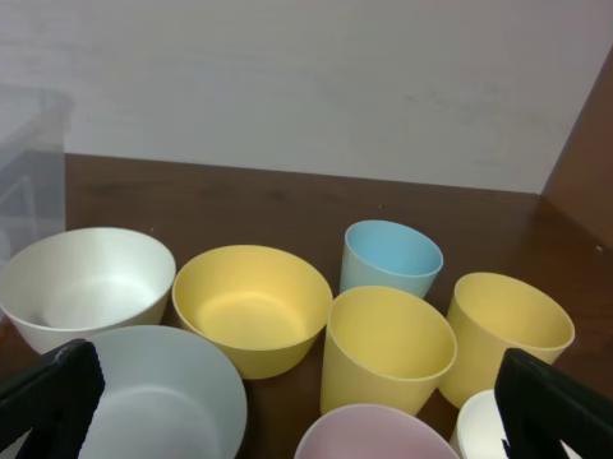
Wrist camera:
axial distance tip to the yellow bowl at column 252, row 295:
9.3 inches
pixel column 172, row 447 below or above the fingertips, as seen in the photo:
below
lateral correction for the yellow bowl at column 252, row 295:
left
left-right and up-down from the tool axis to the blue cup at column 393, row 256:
right: 3.3 inches; down: 3.9 inches
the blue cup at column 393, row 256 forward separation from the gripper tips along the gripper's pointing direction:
9.4 inches
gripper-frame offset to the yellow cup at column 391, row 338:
right: 2.6 inches; down: 4.5 inches; forward: 6.0 inches
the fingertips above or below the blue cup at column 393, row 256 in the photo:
below
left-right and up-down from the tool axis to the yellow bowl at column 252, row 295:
left: 1.5 inches; down: 5.3 inches
